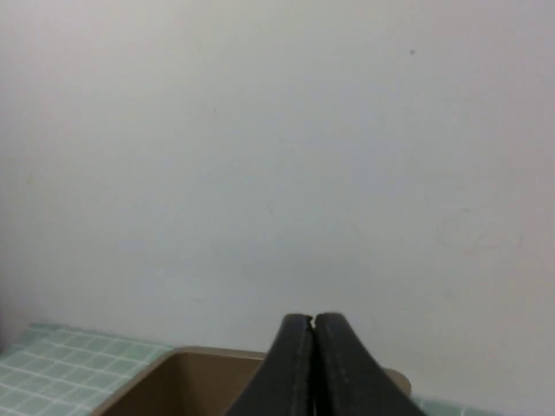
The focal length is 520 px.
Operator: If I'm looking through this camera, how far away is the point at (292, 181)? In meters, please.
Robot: approximately 0.655 meters
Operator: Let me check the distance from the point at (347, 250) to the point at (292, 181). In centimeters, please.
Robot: approximately 11.0 centimeters
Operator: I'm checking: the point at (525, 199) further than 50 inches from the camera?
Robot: nope
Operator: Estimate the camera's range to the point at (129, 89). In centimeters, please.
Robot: approximately 74.4 centimeters
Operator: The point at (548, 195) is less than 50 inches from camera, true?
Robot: yep
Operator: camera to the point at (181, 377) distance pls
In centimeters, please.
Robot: approximately 64.1 centimeters
